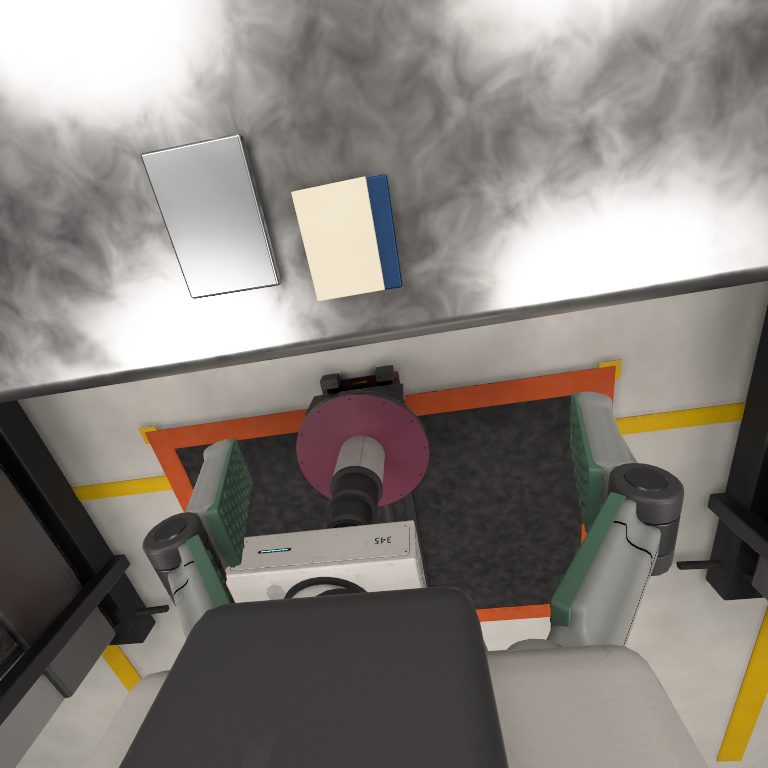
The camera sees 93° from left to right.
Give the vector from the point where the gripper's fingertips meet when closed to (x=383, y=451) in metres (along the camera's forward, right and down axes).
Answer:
(1.110, -0.008, 0.210)

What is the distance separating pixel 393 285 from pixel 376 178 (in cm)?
12.2

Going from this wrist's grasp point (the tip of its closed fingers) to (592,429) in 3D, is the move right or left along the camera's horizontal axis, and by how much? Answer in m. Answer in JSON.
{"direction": "right", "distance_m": 0.061}

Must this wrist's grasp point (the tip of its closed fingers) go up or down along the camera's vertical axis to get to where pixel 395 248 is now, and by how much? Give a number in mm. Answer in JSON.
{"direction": "up", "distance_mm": 192}

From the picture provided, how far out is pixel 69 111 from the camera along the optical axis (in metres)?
0.419

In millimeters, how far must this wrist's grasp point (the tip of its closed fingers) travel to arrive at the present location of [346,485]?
924

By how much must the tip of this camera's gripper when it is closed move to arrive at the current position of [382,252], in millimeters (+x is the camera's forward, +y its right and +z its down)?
(297, -9, -188)

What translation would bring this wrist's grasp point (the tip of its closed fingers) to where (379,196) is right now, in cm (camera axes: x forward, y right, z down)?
(27.2, -1.2, -24.5)

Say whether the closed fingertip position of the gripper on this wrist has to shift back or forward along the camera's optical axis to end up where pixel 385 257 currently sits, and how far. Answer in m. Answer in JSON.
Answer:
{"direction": "forward", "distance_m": 0.299}

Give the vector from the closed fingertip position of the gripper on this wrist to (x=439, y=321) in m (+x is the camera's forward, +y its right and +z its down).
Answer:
(0.341, 0.069, -0.109)

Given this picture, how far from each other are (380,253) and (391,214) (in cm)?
4.6

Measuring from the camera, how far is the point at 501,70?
1.271 feet

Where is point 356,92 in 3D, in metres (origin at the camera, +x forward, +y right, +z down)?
(0.400, -0.030, -0.320)

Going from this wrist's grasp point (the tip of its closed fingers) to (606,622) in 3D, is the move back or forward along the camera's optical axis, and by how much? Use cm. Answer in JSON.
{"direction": "back", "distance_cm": 8.5}

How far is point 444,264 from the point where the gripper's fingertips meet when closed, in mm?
364

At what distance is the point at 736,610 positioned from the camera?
187.1 cm

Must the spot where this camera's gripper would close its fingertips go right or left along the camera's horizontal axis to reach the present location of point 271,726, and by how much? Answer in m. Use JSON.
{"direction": "left", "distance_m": 0.016}

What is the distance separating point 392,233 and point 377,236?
0.019 metres

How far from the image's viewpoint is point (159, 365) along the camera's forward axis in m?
0.541

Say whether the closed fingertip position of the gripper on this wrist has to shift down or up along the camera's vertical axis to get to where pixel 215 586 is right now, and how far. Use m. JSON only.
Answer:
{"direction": "down", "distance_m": 0.024}
